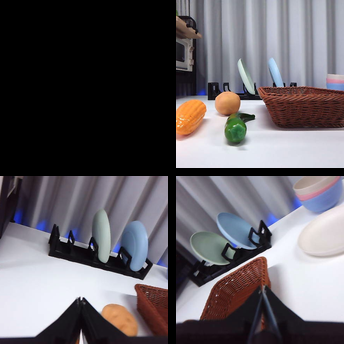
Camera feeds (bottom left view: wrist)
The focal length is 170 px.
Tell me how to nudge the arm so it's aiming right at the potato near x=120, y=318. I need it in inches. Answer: 3.2 to the right, then 5.9 down
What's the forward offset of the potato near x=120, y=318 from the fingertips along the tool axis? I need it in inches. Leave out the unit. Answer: 7.3
